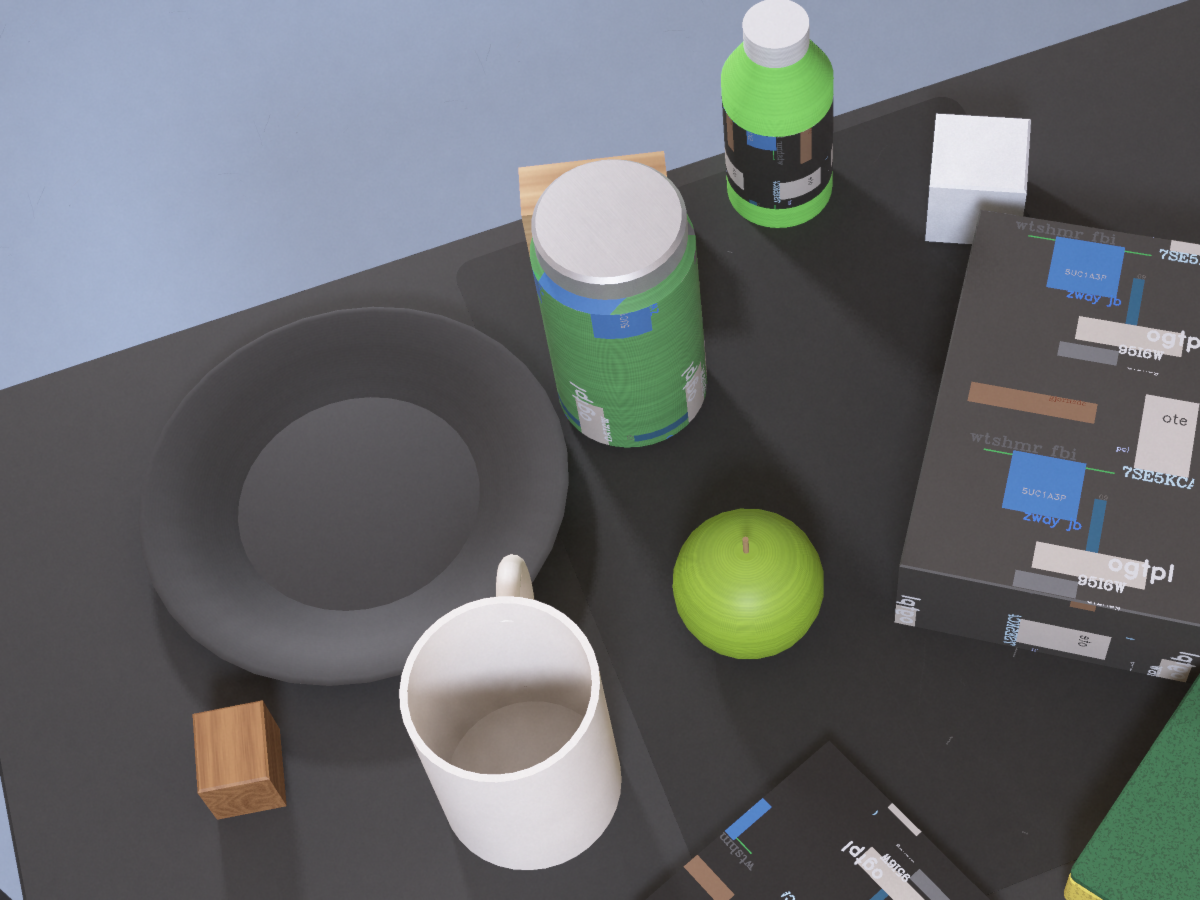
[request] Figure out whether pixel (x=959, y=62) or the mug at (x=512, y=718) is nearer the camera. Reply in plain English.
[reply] Between the mug at (x=512, y=718) and pixel (x=959, y=62), the one closer to the camera is the mug at (x=512, y=718).
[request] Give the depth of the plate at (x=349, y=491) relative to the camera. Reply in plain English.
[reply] From the lens, the plate at (x=349, y=491) is about 0.914 meters away.
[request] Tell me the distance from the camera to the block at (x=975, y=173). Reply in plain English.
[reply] The estimated depth of the block at (x=975, y=173) from the camera is 0.924 meters.
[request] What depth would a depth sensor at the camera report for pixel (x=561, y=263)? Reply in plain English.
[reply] The depth at pixel (x=561, y=263) is 0.809 meters.
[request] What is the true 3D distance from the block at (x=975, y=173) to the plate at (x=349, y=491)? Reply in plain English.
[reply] The segment joining the block at (x=975, y=173) and the plate at (x=349, y=491) has a length of 0.329 meters.
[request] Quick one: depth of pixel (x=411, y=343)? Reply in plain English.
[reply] In camera coordinates, pixel (x=411, y=343) has a depth of 0.942 meters.
